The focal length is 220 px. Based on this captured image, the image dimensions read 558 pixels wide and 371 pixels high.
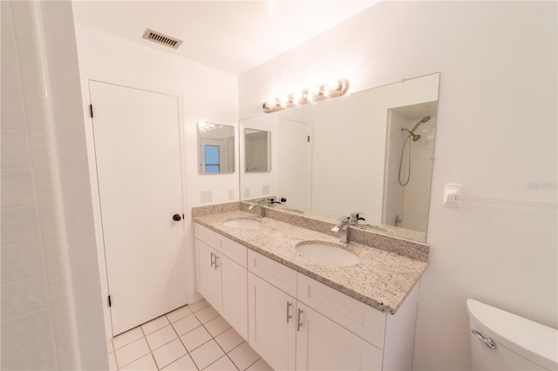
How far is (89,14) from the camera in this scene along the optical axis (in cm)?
138

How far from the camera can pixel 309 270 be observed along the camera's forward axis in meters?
1.07

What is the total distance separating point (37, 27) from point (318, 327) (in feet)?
4.74

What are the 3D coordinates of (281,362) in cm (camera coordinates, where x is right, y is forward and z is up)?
(1, 129, -105)

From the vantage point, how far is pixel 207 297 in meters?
2.00

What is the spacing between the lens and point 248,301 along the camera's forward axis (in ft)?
4.89

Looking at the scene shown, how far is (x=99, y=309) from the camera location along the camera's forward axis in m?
0.65

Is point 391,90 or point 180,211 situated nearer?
point 391,90

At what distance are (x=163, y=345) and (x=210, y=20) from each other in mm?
2405

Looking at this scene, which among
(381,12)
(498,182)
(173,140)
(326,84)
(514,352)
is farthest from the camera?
(173,140)

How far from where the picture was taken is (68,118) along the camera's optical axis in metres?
0.57

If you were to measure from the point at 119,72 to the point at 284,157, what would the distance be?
1.44m

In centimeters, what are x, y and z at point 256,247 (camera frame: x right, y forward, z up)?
(-14, 136, -39)

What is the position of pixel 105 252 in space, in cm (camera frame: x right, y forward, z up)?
(-134, 168, -52)

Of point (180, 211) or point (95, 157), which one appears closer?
point (95, 157)

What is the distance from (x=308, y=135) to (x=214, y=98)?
3.46 feet

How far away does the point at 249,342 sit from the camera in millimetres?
1508

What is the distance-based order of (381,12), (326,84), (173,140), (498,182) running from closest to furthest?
1. (498,182)
2. (381,12)
3. (326,84)
4. (173,140)

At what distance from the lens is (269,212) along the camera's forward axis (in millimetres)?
2123

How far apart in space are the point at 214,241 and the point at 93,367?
116 centimetres

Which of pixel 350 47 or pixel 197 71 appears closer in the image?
pixel 350 47

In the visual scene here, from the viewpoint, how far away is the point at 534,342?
819 millimetres

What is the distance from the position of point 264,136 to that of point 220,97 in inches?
24.2
